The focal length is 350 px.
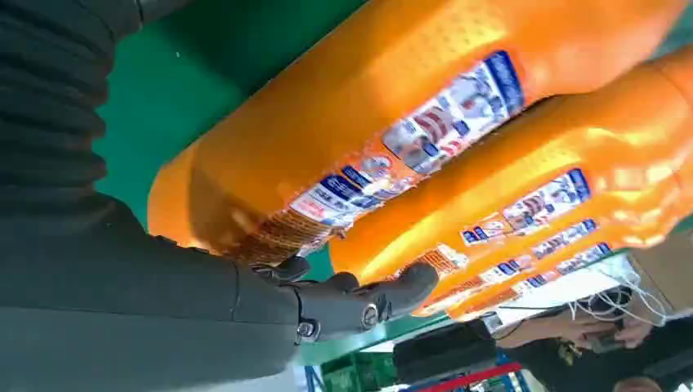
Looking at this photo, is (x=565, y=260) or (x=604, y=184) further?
(x=565, y=260)

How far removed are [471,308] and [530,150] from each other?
24.1 cm

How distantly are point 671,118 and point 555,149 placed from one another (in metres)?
0.054

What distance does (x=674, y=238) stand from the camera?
59.9cm

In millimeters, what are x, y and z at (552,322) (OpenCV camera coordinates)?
(564, 339, 960)

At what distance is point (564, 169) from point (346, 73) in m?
0.143

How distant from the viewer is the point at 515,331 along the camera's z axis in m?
1.039

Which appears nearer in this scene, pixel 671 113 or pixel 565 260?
pixel 671 113

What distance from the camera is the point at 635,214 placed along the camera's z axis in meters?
0.260

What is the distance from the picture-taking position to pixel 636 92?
7.28 inches

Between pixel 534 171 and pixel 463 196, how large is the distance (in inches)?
1.65

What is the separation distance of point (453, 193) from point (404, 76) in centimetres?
10.8

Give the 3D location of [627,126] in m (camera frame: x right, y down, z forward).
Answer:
(0.148, -0.038, 0.184)

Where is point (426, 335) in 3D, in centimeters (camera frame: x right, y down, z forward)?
(19.6, 33.4, 86.0)

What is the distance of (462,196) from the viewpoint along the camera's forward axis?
222mm

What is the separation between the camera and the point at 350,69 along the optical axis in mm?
142

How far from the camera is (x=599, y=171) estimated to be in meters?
0.202

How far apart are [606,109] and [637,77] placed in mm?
24

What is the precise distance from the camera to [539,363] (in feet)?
3.726

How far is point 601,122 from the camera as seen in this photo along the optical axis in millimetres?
188
